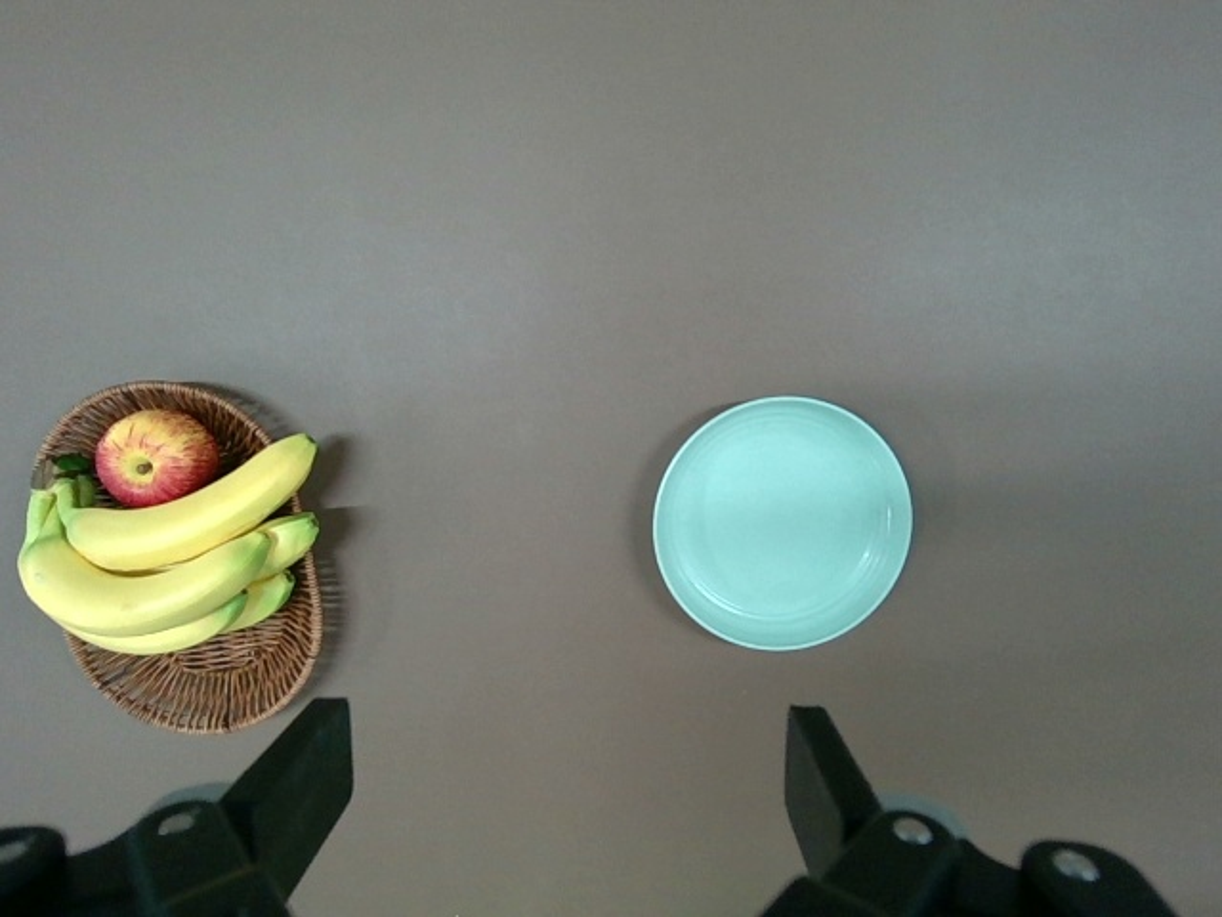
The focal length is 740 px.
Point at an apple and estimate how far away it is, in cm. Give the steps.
Location: (155, 457)
Opposite edges: (133, 413), (176, 498)
Size in pixels = √((176 - 133)² + (498 - 413)²) = 95 px
Real size ≈ 6.7 cm
Distance = focal length × real size / size in pixels = 740 × 6.7 / 95 = 52.2 cm
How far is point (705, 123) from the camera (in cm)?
54.5
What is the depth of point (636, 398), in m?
0.576
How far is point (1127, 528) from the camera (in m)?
0.591
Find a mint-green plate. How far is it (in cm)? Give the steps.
Location: (783, 511)
Opposite edges: (653, 524), (911, 524)
Size in pixels = 911 - 653 = 258 px
Real size ≈ 19.9 cm
Distance = focal length × real size / size in pixels = 740 × 19.9 / 258 = 57.1 cm
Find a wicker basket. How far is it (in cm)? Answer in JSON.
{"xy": [226, 682], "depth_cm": 60.0}
